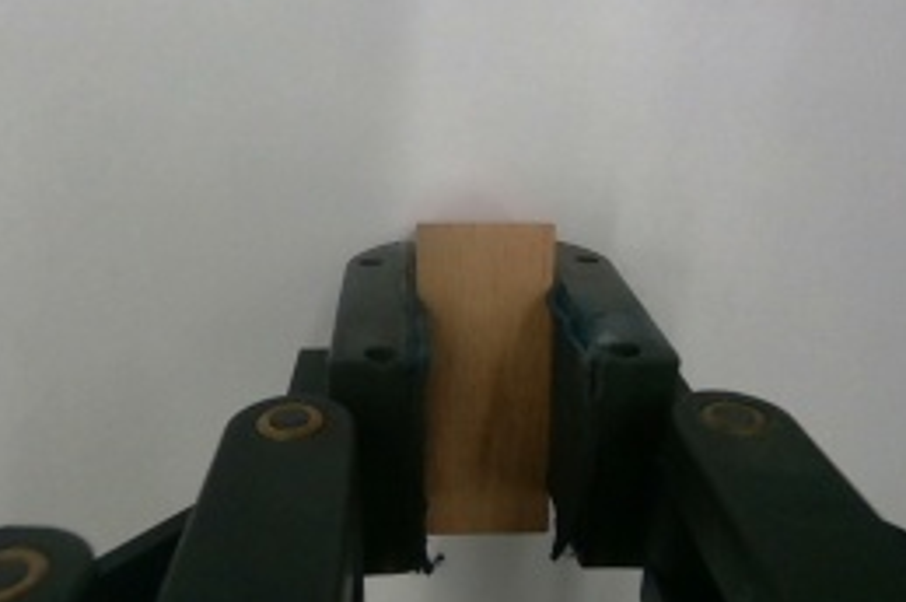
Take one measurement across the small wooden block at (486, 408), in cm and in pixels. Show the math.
Actual size ≈ 3.9 cm
Edges: (486, 225), (486, 533)
Size in pixels = 533 - 225 = 308 px
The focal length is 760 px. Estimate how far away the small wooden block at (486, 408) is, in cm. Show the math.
Distance = focal length × actual size / size in pixels = 760 × 3.9 / 308 = 9.6 cm
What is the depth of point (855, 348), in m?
0.108
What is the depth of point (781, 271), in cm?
10.5
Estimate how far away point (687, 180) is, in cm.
10.3
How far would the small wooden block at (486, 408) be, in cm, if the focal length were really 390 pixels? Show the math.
Distance = focal length × actual size / size in pixels = 390 × 3.9 / 308 = 4.9 cm
